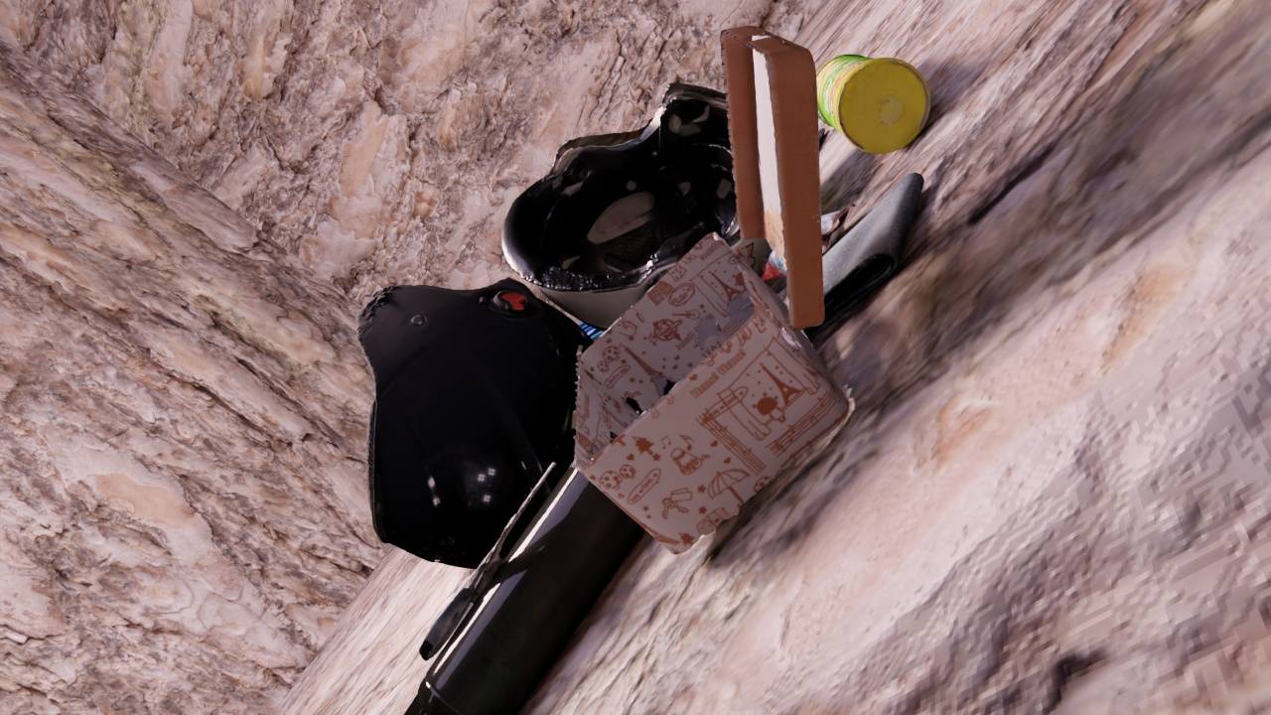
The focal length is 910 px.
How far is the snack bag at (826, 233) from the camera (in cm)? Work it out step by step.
Edge pixels: (761, 275), (847, 214)
Real size across the line of sight ≈ 8.2 cm
Size in the image = √((847 - 761)² + (275 - 214)²) = 105 px
Distance = focal length × real size / size in the image = 910 × 8.2 / 105 = 71.1 cm
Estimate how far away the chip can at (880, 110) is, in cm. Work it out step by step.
Edge pixels: (816, 102), (931, 102)
Real size across the line of sight ≈ 9.9 cm
Size in the image = 931 - 816 = 115 px
Distance = focal length × real size / size in the image = 910 × 9.9 / 115 = 78.3 cm
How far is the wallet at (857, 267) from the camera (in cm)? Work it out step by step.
Edge pixels: (921, 175), (811, 340)
Real size across the line of sight ≈ 13.0 cm
Size in the image = √((921 - 811)² + (340 - 175)²) = 198 px
Distance = focal length × real size / size in the image = 910 × 13.0 / 198 = 59.7 cm
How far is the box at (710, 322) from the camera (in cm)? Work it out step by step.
Edge pixels: (814, 62), (617, 505)
Real size across the line of sight ≈ 27.3 cm
Size in the image = √((814 - 617)² + (505 - 62)²) = 485 px
Distance = focal length × real size / size in the image = 910 × 27.3 / 485 = 51.2 cm
